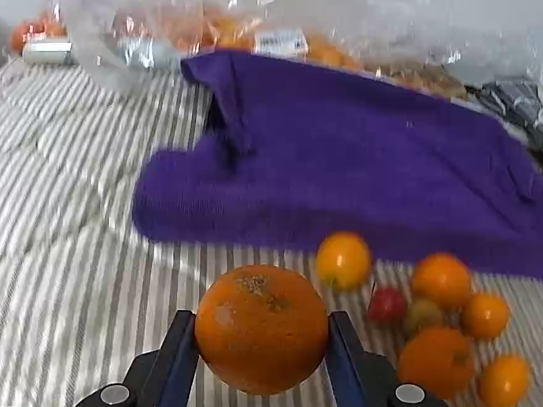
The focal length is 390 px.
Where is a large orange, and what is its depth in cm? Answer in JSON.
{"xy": [260, 328], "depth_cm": 9.8}
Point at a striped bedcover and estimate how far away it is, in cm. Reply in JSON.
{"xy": [17, 264], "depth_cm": 19.2}
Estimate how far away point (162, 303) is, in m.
0.198
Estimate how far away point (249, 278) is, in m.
0.108
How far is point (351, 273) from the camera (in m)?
0.209
